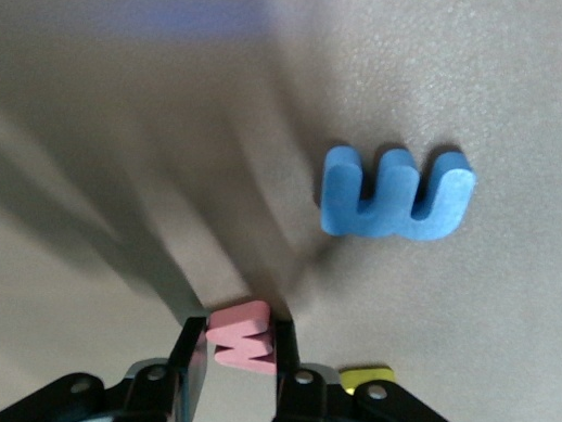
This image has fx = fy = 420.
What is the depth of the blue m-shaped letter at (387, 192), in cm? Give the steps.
Actual span ≈ 3.7 cm
Edges: (323, 189), (470, 197)
Span in pixels = √((470 - 323)² + (197 - 189)²) = 147 px
Distance = focal length × actual span / span in pixels = 420 × 3.7 / 147 = 10.6 cm
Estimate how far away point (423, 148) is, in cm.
10.5
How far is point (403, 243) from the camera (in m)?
0.12
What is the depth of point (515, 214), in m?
0.12
